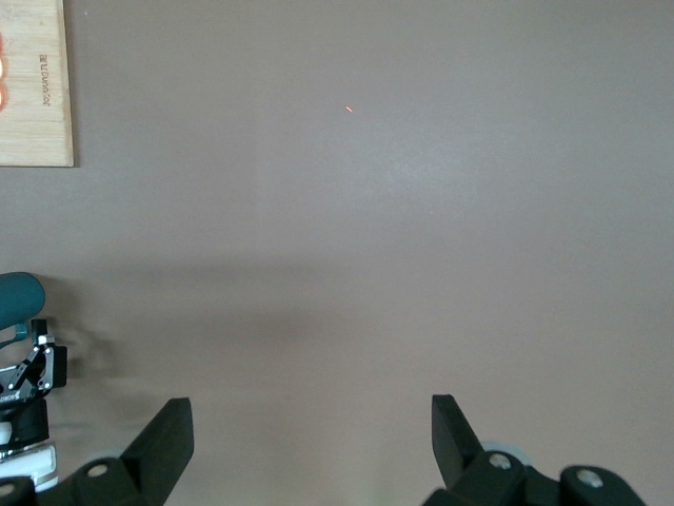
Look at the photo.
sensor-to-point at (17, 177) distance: 61 centimetres
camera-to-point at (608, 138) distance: 60 centimetres
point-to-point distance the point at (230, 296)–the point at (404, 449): 38 centimetres
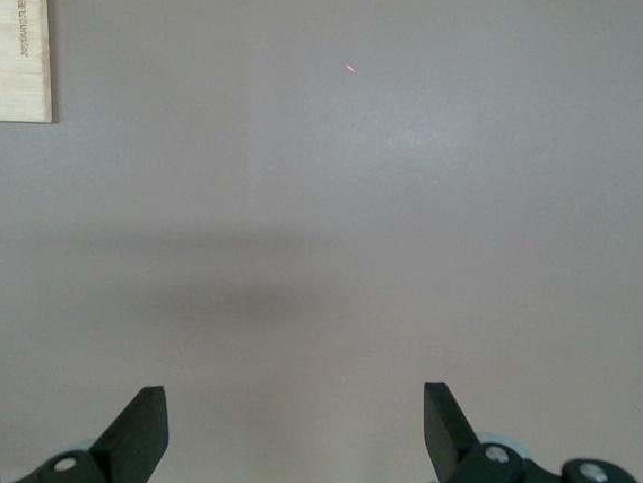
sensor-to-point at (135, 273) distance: 64 centimetres
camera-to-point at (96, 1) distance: 57 centimetres
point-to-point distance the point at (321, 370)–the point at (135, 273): 31 centimetres
